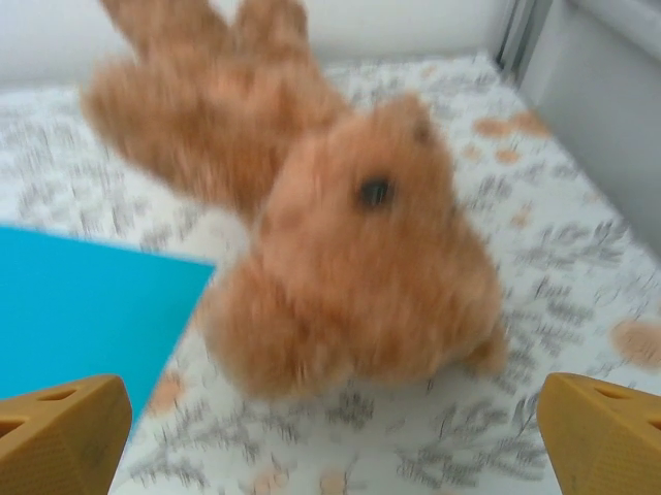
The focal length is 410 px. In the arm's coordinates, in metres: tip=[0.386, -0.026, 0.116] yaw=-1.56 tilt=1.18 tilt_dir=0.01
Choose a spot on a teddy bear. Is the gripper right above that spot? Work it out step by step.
Teddy bear: at (366, 275)
Going straight down, the gripper lands at: (338, 488)
Error right in the image ≈ 0.012 m
Error up in the image ≈ 0.050 m
Image right, in the arm's axes = (cos(yaw), sin(yaw)) = (cos(-1.56), sin(-1.56)) = (0.011, -1.000)
Image up, in the arm's axes = (-sin(yaw), cos(yaw)) = (1.000, 0.011)
Move = error right * image right + error up * image up = 0.012 * (0.011, -1.000) + 0.050 * (1.000, 0.011) = (0.050, -0.011) m
Goal = tip + move = (0.386, -0.026) + (0.050, -0.011) = (0.436, -0.037) m
Length of the move = sqrt(0.050^2 + (-0.011)^2) = 0.051 m
Lined up (within 0.02 m)? 0.051 >= 0.02, so no
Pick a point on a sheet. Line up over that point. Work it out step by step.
Sheet: at (455, 433)
Going straight down, the gripper lands at: (338, 488)
Error right in the image ≈ 0.054 m
Error up in the image ≈ 0.022 m
Image right, in the arm's axes = (cos(yaw), sin(yaw)) = (cos(-1.56), sin(-1.56)) = (0.011, -1.000)
Image up, in the arm's axes = (-sin(yaw), cos(yaw)) = (1.000, 0.011)
Move = error right * image right + error up * image up = 0.054 * (0.011, -1.000) + 0.022 * (1.000, 0.011) = (0.023, -0.054) m
Goal = tip + move = (0.386, -0.026) + (0.023, -0.054) = (0.409, -0.080) m
Length of the move = sqrt(0.023^2 + (-0.054)^2) = 0.059 m
Lined up to begin with (within 0.02 m)? 0.059 >= 0.02, so no
